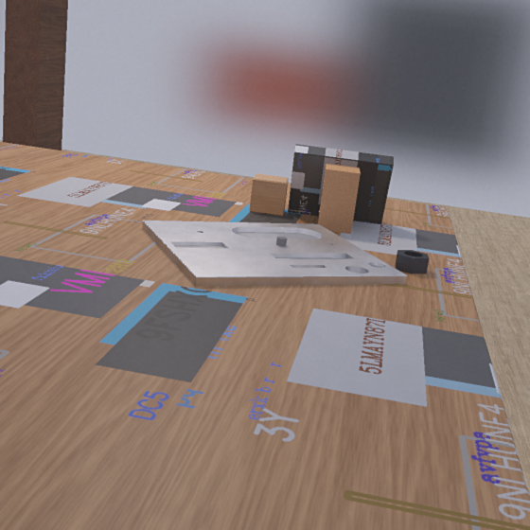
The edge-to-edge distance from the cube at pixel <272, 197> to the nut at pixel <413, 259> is 0.213m.
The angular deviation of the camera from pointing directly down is 74°.
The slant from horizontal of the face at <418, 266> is 90°.
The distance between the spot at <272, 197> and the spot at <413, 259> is 0.254m.
